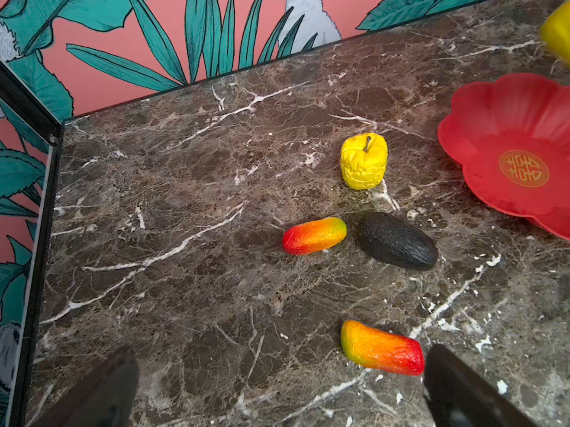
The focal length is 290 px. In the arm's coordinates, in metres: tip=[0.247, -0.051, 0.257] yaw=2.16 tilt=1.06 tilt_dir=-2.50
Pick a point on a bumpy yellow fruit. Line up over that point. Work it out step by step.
Bumpy yellow fruit: at (364, 153)
Where the gripper would land: (301, 390)
Offset right in the picture ≈ 0.092 m
Offset up in the picture ≈ 0.235 m
Picture right, in the arm's axes = (cos(yaw), sin(yaw)) = (cos(2.16), sin(2.16)) = (-0.556, 0.831)
Picture up, in the arm's axes = (-sin(yaw), cos(yaw)) = (-0.831, -0.556)
Move = offset right × picture right + offset up × picture up = 0.092 × (-0.556, 0.831) + 0.235 × (-0.831, -0.556) = (-0.246, -0.054) m
Goal = tip + move = (0.247, -0.051) + (-0.246, -0.054) = (0.001, -0.105) m
Distance to move = √((-0.246)² + (-0.054)²) = 0.252 m
Lined up already (within 0.02 m)? 0.252 ≥ 0.02, so no
